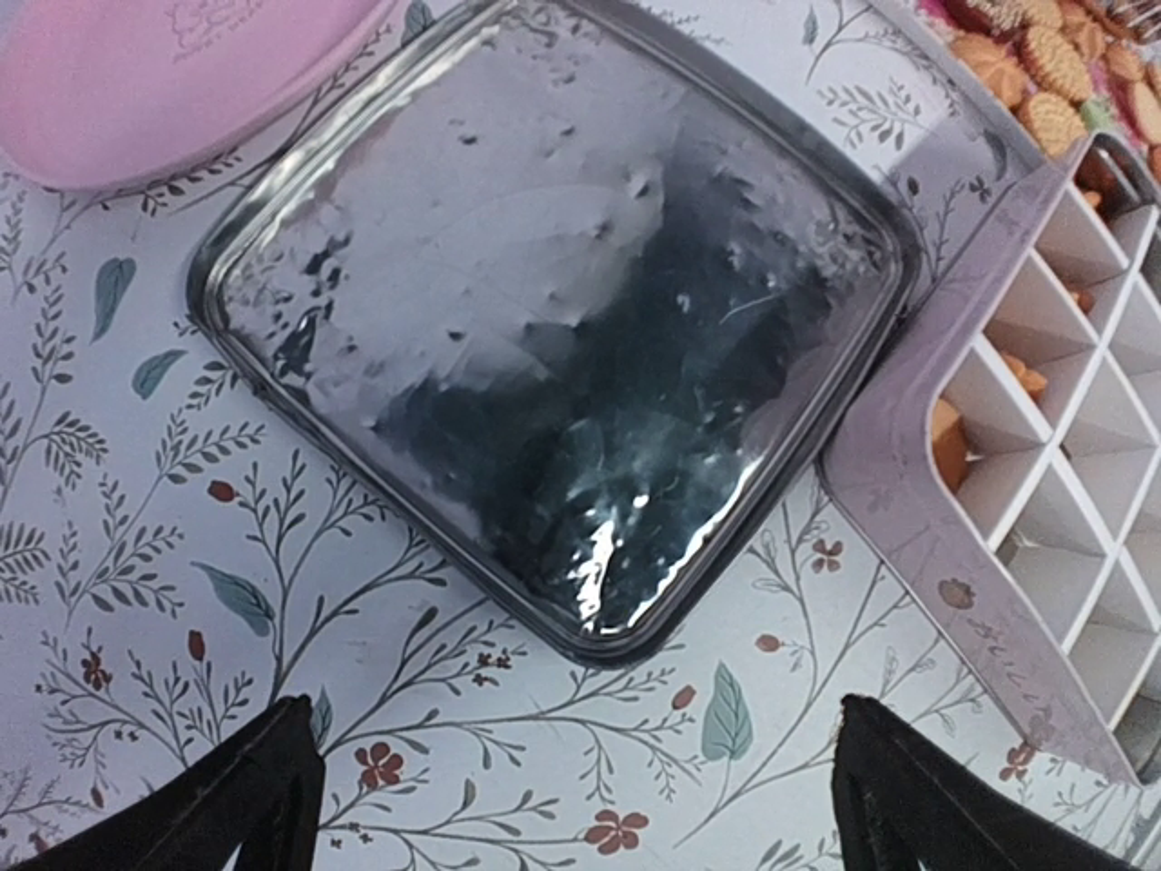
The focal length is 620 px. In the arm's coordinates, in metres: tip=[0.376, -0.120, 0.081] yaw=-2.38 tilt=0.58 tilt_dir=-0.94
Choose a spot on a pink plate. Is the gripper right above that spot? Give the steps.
Pink plate: pixel (122, 91)
Spot straight below the gripper: (556, 651)
Offset right in the image ≈ -0.175 m
Offset up in the image ≈ 0.196 m
Image right, in the arm's axes = (cos(yaw), sin(yaw)) = (cos(-2.38), sin(-2.38)) = (-0.724, -0.690)
Image up, in the arm's axes = (-sin(yaw), cos(yaw)) = (0.690, -0.724)
Move = offset right × image right + offset up × image up = -0.175 × (-0.724, -0.690) + 0.196 × (0.690, -0.724) = (0.262, -0.021) m
Target = tip + move = (0.376, -0.120) + (0.262, -0.021) = (0.638, -0.141) m
Distance to move = √(0.262² + (-0.021)²) = 0.263 m
Lined up (within 0.02 m)? 0.263 ≥ 0.02, so no
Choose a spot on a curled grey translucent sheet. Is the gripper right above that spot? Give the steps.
Curled grey translucent sheet: pixel (570, 300)
Spot straight below the gripper: (556, 651)
Offset right in the image ≈ 0.005 m
Offset up in the image ≈ 0.101 m
Image right, in the arm's axes = (cos(yaw), sin(yaw)) = (cos(-2.38), sin(-2.38)) = (-0.724, -0.690)
Image up, in the arm's axes = (-sin(yaw), cos(yaw)) = (0.690, -0.724)
Move = offset right × image right + offset up × image up = 0.005 × (-0.724, -0.690) + 0.101 × (0.690, -0.724) = (0.066, -0.077) m
Target = tip + move = (0.376, -0.120) + (0.066, -0.077) = (0.442, -0.197) m
Distance to move = √(0.066² + (-0.077)²) = 0.101 m
Lined up (within 0.02 m)? 0.101 ≥ 0.02, so no
